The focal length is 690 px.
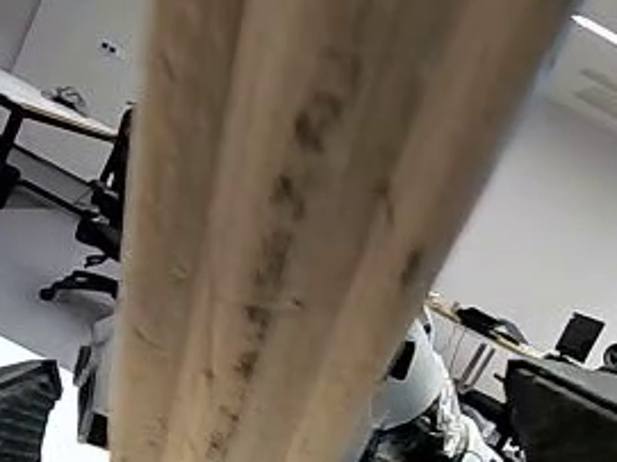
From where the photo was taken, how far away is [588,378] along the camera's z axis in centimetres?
8.3

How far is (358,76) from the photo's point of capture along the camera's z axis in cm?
6.5

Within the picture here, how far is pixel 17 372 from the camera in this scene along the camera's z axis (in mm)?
86

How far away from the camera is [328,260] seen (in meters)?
0.078

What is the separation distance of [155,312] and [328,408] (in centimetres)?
2.8

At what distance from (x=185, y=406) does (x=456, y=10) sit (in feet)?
0.200

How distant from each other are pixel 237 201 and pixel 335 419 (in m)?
0.039

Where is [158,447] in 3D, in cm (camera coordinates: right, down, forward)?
(-2.3, 3.3, 10.1)

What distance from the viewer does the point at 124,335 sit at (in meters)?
0.090

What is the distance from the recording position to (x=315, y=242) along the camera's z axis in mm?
76

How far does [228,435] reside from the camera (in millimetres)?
97

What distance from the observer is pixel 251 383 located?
0.090 meters

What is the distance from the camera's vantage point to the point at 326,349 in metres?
0.086

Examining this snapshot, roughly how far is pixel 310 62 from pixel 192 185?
0.019 m

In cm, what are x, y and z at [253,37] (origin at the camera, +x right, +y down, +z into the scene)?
(-0.5, -1.7, 6.4)

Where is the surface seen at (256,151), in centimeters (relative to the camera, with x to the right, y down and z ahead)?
(-0.5, -0.8, 7.0)
